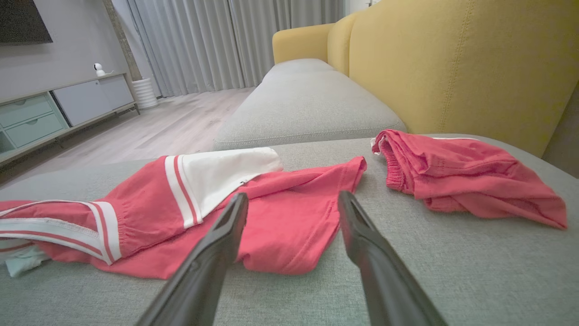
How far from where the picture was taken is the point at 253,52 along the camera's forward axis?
10.904 feet

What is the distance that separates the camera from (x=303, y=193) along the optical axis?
0.25m

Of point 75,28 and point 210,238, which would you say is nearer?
point 210,238

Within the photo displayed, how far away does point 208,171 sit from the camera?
0.24m

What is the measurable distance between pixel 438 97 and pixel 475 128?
11.0cm

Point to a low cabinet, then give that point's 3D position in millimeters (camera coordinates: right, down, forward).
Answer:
(54,108), at (-1945, -601, 1745)

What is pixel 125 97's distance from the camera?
8.258 feet

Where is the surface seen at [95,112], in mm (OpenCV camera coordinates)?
(-1908, -682, 2118)

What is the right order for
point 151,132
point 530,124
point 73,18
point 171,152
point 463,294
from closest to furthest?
point 463,294 < point 530,124 < point 171,152 < point 151,132 < point 73,18

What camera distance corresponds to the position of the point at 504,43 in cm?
40.2

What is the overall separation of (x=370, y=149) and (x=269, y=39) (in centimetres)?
353.5

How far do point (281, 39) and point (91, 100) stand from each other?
202.8 centimetres

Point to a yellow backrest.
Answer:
(452, 59)

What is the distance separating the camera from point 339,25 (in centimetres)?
164.2

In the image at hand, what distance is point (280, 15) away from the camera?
3.07 meters

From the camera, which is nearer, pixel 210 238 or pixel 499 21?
pixel 210 238

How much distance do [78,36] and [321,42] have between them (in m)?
2.60

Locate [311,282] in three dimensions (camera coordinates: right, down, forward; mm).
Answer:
(17, 80, 176)

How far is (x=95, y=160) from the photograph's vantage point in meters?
1.55
